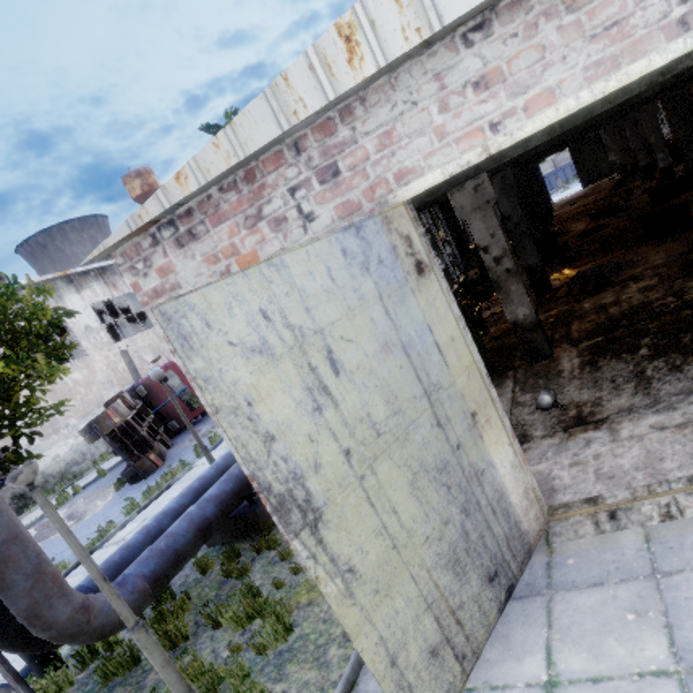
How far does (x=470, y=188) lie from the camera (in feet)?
32.8

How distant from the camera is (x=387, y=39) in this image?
177 inches

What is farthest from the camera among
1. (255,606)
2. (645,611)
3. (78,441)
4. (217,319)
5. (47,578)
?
(78,441)

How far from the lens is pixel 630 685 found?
3.54 m

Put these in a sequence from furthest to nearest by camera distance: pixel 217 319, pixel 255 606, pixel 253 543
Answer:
pixel 253 543, pixel 255 606, pixel 217 319

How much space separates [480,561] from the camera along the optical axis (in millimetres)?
4635

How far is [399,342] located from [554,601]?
115 inches

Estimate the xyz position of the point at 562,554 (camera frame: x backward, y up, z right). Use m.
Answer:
(-5.17, -2.22, 2.31)

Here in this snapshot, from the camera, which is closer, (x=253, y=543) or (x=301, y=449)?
(x=301, y=449)

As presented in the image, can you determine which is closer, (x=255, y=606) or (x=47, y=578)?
(x=47, y=578)

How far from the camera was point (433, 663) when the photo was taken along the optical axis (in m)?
3.98

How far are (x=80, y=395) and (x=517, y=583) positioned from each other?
2930 cm

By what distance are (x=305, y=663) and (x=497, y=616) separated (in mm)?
2364

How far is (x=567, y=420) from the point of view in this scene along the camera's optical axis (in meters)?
7.65

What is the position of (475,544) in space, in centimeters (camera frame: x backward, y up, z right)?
(-464, -186, 122)

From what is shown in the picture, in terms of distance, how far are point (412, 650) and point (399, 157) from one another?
14.1 feet

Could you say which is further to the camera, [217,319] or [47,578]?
[47,578]

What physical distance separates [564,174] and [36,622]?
7024cm

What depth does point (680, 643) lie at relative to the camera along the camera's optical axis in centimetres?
363

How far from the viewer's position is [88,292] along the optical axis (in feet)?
107

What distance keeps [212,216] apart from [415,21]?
110 inches

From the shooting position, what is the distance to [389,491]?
161 inches

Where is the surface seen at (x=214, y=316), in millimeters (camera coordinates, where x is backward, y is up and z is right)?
(-3442, 179, -825)
